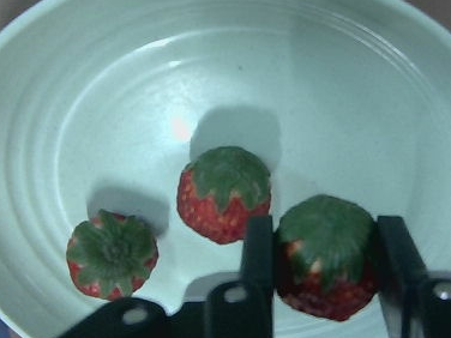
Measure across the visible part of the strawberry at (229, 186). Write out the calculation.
Physical span ≈ 3.1 cm
Opposite edges: (190, 227), (257, 157)
Apparent span = √((257 − 190)² + (227 − 157)²) = 97 px
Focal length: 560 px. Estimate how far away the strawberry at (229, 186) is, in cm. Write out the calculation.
Distance from the camera = focal length × physical span / apparent span = 560 × 3.1 / 97 = 17.9 cm
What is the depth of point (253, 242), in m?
0.137
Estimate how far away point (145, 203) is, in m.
0.207
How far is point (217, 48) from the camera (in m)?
0.172
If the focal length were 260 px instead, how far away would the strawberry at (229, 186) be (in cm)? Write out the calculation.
Distance from the camera = focal length × physical span / apparent span = 260 × 3.1 / 97 = 8.3 cm
